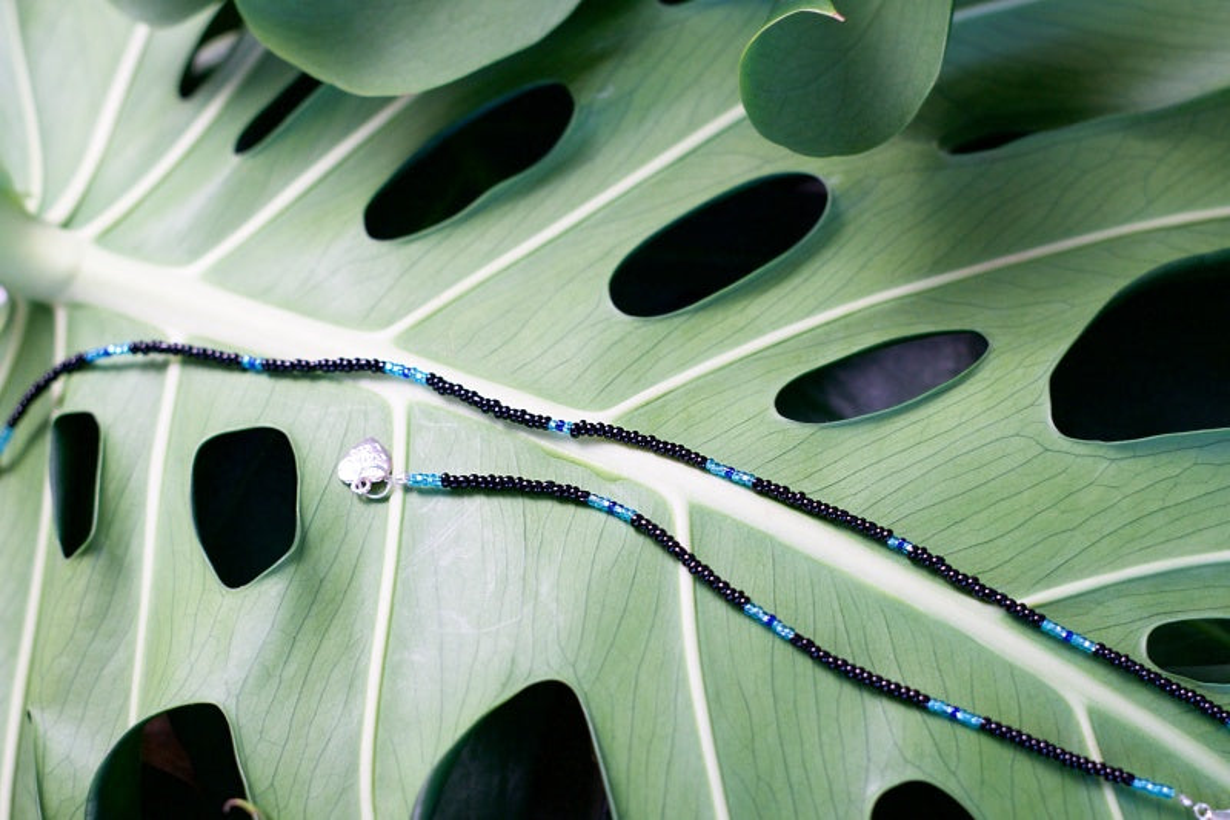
Prompt: Which thing is bigger actually, the seed bead bracelet at pixel (375, 482) or the black seed bead strand at pixel (797, 639)?
Response: the seed bead bracelet

Prompt: Do you know how wide the seed bead bracelet at pixel (375, 482) is?
Response: 3 millimetres

Prompt: Find the depth of the seed bead bracelet at pixel (375, 482).
Response: 275 millimetres

